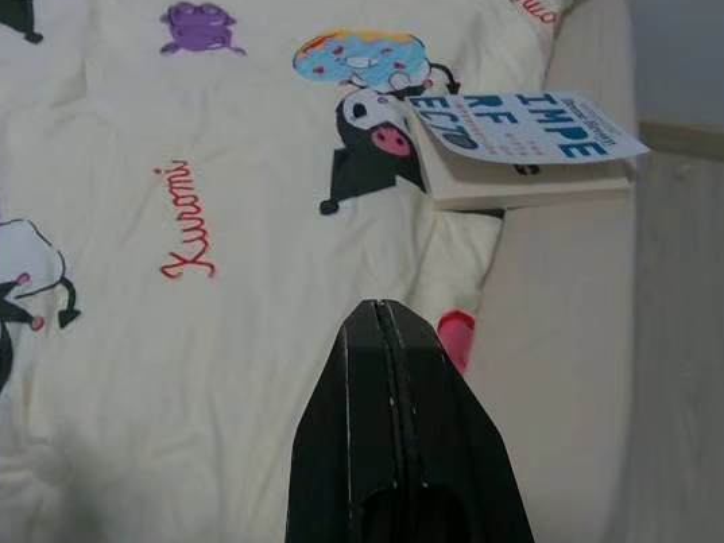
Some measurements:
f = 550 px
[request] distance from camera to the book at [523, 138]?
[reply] About 52.2 cm from the camera.
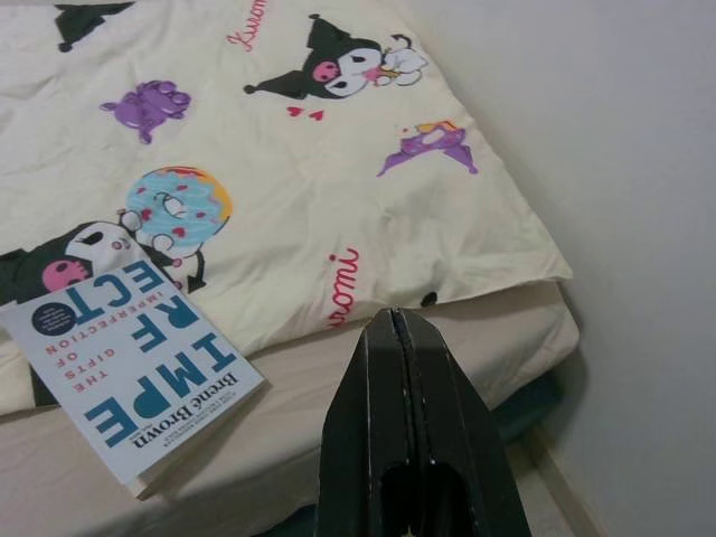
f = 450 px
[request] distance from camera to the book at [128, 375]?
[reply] About 42.3 cm from the camera.
